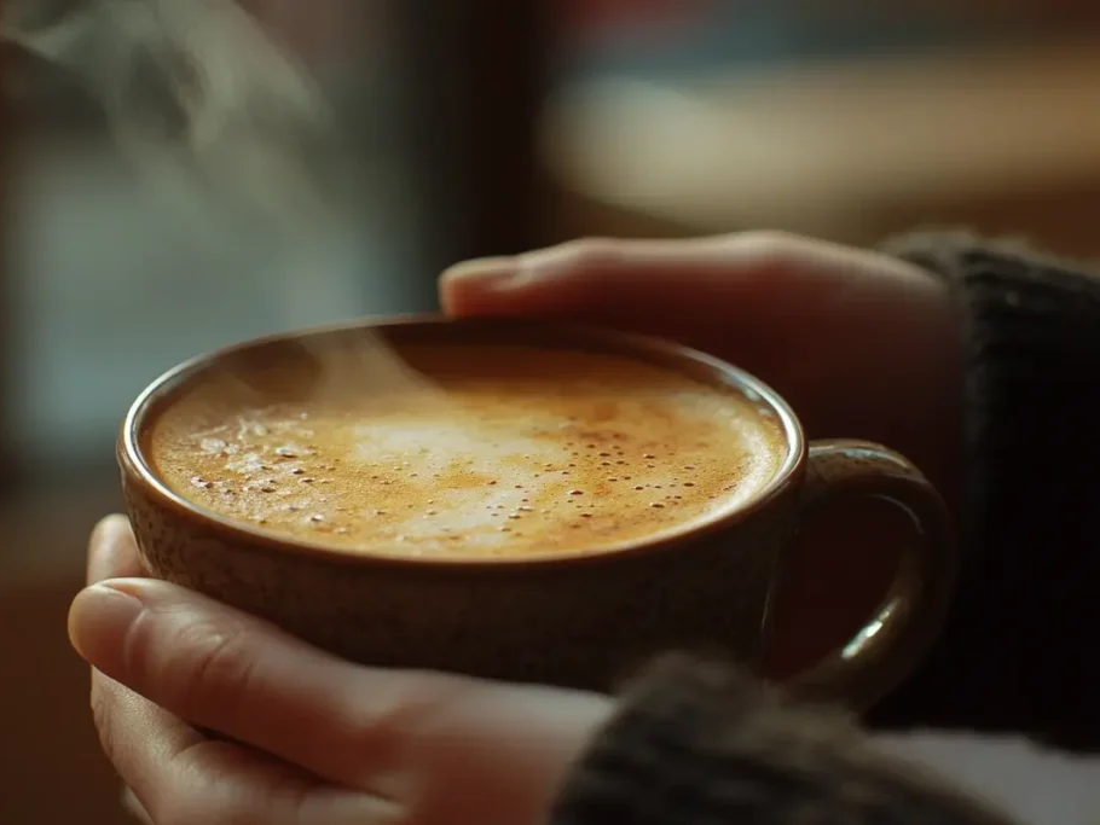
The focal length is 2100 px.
distance from camera to the brown glazed mug @ (565,588)? Report lengths in centimetres. 31.2 cm
Estimate the actual length of the brown glazed mug @ (565,588). Report lengths in centimetres. 12.4 cm
